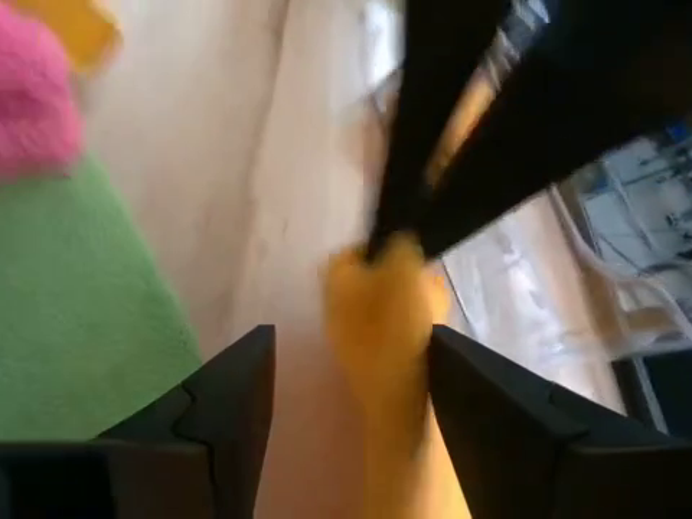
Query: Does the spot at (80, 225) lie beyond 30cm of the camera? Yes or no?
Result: No.
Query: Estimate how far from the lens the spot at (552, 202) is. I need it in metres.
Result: Around 0.552m.
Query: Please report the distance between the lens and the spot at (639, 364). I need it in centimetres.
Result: Around 44.4cm.
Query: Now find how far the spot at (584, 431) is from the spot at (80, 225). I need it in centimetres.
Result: Around 13.6cm.
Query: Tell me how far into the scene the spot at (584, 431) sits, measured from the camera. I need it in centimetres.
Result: Around 6.3cm.
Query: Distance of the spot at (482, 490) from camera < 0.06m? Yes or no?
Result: No.
